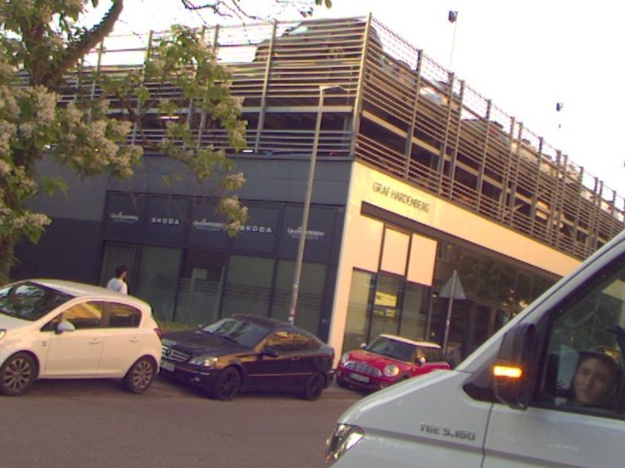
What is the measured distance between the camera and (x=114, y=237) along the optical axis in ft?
90.5

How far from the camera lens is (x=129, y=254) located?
30335mm

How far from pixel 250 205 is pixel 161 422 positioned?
47.8ft

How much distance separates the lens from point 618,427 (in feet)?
9.63

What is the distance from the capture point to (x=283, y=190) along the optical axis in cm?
2448

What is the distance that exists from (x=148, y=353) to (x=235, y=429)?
2.81 meters

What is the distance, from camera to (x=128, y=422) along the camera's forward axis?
1028 centimetres

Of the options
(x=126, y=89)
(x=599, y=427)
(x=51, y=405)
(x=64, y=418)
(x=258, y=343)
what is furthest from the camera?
(x=126, y=89)

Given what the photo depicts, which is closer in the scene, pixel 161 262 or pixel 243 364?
pixel 243 364

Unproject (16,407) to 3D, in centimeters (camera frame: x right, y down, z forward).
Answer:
(-378, 214, 1046)

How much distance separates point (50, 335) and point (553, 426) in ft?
31.7

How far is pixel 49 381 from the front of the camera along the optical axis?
11.7 meters

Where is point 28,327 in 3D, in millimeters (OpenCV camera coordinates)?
(-3901, 1236, 11311)

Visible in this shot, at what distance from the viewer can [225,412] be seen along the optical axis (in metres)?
13.2

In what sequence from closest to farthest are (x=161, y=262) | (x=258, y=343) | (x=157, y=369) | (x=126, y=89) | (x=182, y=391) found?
(x=157, y=369) < (x=182, y=391) < (x=258, y=343) < (x=126, y=89) < (x=161, y=262)

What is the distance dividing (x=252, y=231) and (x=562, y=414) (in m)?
21.9

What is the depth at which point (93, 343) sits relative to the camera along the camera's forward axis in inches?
482

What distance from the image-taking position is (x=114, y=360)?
1263 centimetres

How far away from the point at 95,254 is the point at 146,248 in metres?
2.94

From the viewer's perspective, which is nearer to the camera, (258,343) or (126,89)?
(258,343)

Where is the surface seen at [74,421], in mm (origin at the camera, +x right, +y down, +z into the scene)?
(-2830, 2146, 9726)

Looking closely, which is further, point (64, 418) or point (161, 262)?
point (161, 262)

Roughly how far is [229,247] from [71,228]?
22.5ft
